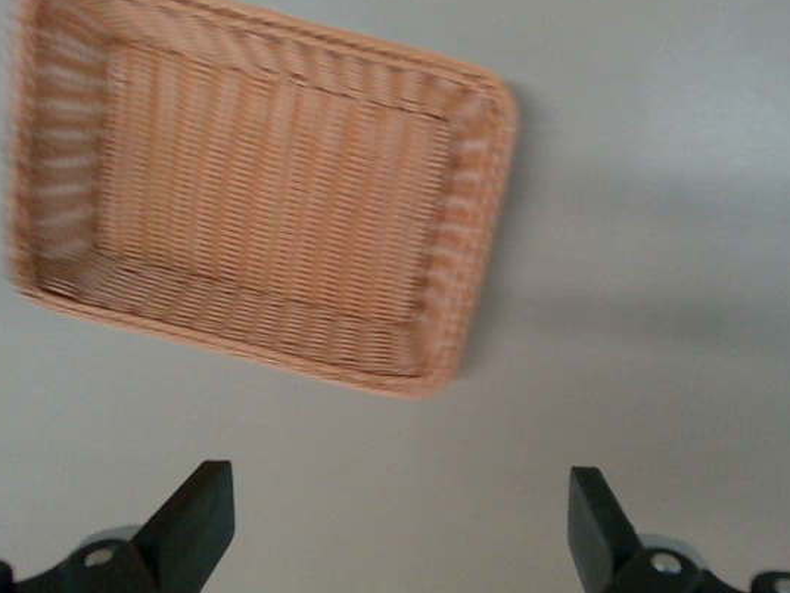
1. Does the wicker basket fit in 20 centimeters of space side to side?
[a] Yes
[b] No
b
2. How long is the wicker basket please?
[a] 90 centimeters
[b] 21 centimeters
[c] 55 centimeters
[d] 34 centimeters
d
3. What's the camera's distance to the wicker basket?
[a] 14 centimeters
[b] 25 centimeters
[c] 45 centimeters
c
